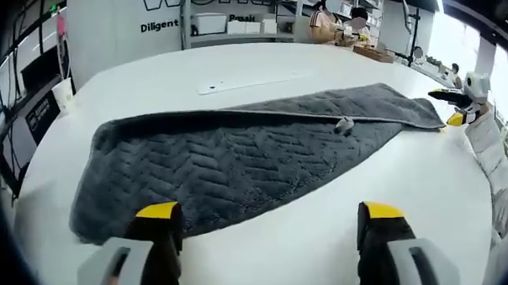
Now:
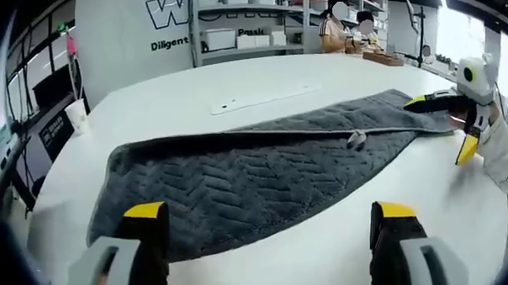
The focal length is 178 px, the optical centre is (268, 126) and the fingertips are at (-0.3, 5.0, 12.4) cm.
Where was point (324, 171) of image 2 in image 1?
[312, 153]
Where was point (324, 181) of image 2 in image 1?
[312, 162]
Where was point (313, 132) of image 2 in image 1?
[300, 115]
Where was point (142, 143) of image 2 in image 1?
[129, 119]
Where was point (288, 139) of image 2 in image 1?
[275, 120]
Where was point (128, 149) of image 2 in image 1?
[115, 126]
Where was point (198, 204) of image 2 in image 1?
[183, 183]
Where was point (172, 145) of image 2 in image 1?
[160, 123]
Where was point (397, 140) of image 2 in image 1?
[384, 130]
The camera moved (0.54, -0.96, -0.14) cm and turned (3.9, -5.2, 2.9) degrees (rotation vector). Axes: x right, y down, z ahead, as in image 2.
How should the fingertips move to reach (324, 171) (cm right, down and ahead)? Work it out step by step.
Same point in image 1: (312, 153)
Lens distortion: small
Corrected for the turn = (312, 153) rotated by (-3.9, 5.2, -2.9) degrees = (332, 164)
Shift in x = 332 - 324 = 8 px, too small to triangulate
Depth by eye: about 18.2 cm
Right of the camera: about 6.1 cm
Down from the camera: about 4.8 cm
Offset = (right, down, depth) - fingertips = (6.1, 4.8, 18.2) - (-0.3, 5.0, 12.4) = (6.4, -0.2, 5.8) cm
Between the fingers? no
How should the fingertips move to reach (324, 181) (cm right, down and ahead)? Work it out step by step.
Same point in image 1: (312, 162)
Lens distortion: small
Corrected for the turn = (312, 162) rotated by (-3.9, 5.2, -2.9) degrees = (333, 173)
Shift in x = 333 - 324 = 9 px, too small to triangulate
Depth by eye: about 17.0 cm
Right of the camera: about 5.7 cm
Down from the camera: about 5.6 cm
Offset = (right, down, depth) - fingertips = (5.7, 5.6, 17.0) - (-0.3, 5.0, 12.4) = (6.0, 0.6, 4.6) cm
Between the fingers? no
